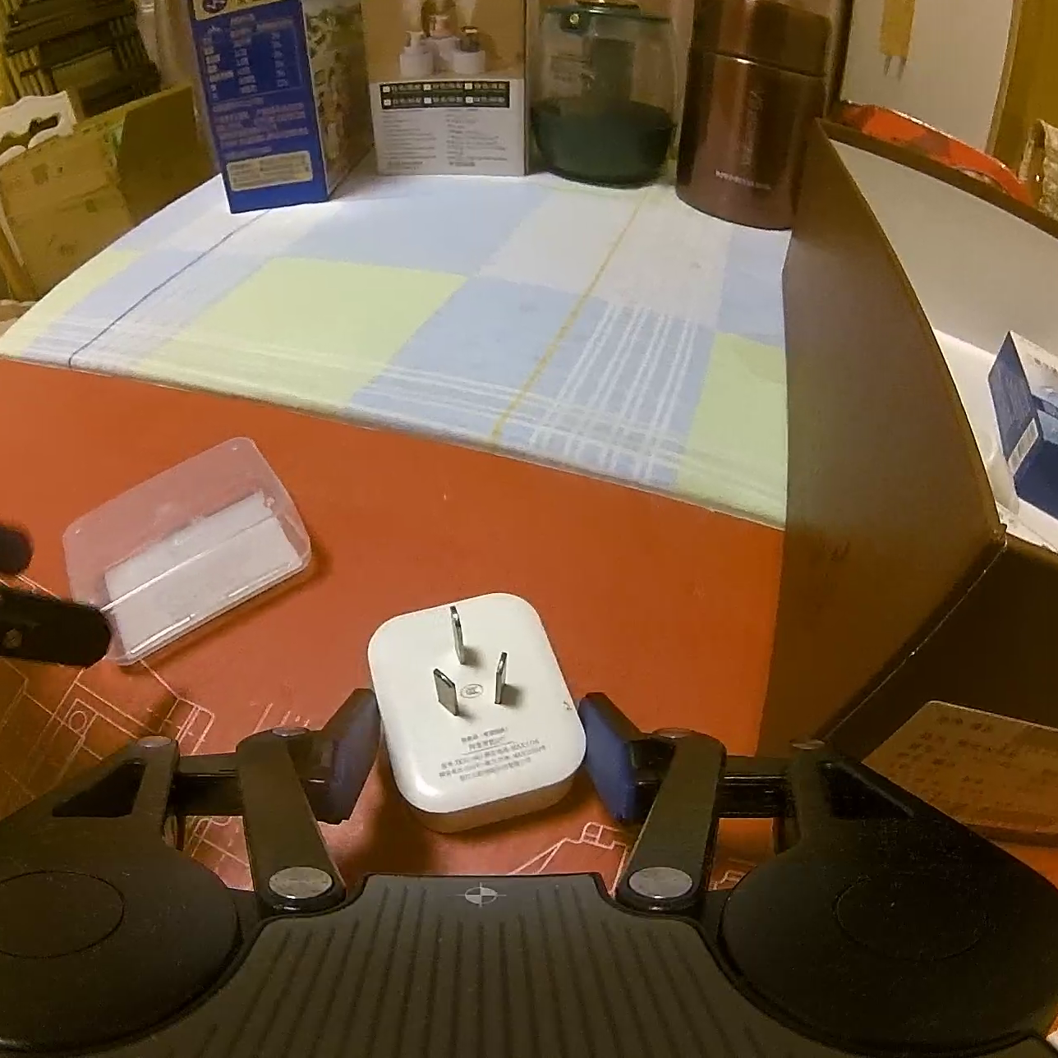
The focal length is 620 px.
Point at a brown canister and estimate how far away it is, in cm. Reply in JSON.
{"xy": [745, 112], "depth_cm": 33.4}
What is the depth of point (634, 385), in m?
0.274
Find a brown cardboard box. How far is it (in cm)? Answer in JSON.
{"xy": [884, 515], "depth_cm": 11.4}
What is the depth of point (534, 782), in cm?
12.2
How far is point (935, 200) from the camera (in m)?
0.248
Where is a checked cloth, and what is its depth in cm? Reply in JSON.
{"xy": [448, 318], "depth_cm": 31.4}
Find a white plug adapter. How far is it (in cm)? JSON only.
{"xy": [478, 712], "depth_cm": 13.1}
